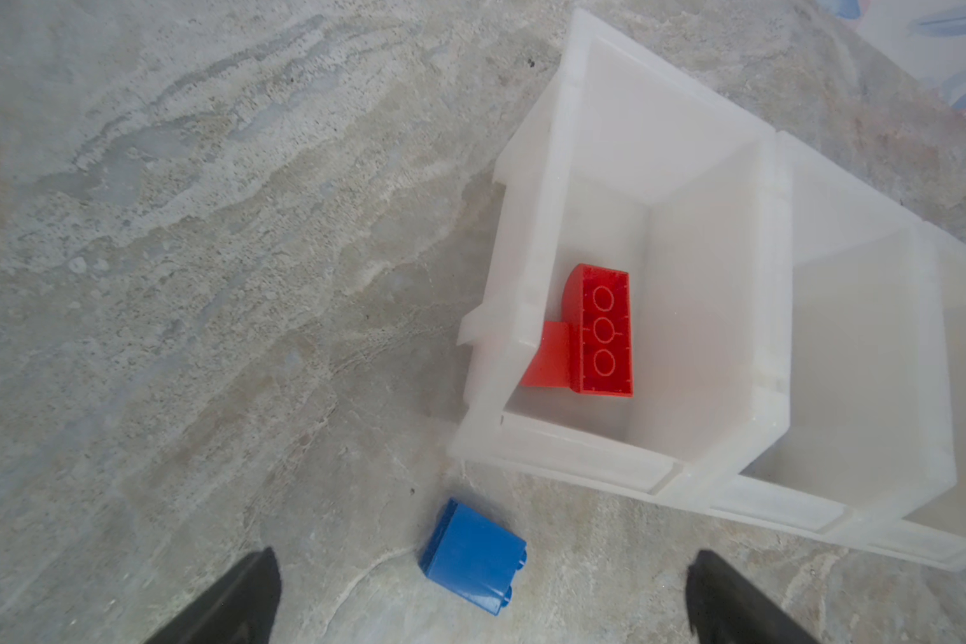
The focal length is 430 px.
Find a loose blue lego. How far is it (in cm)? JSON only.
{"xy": [469, 552], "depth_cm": 18.6}
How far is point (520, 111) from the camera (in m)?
0.258
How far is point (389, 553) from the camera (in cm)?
18.9
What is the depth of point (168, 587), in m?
0.160
